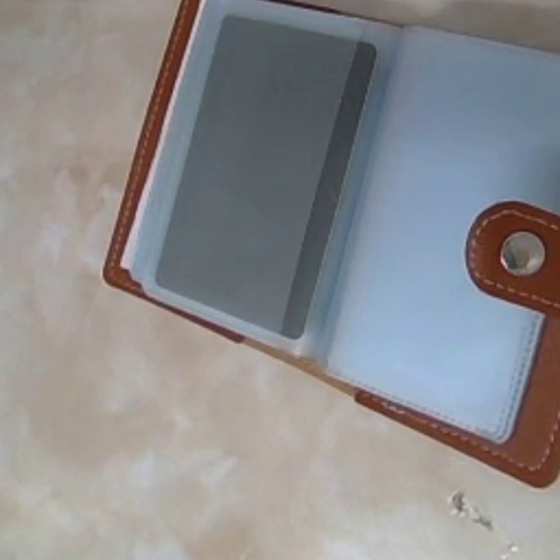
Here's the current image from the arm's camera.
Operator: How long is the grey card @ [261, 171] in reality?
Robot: 8.6 centimeters
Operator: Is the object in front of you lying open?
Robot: Yes, it is.
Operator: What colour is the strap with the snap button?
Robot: The strap is brown.
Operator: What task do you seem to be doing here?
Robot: I seem to be handling cards in a card holder, perhaps putting one in or taking one out.
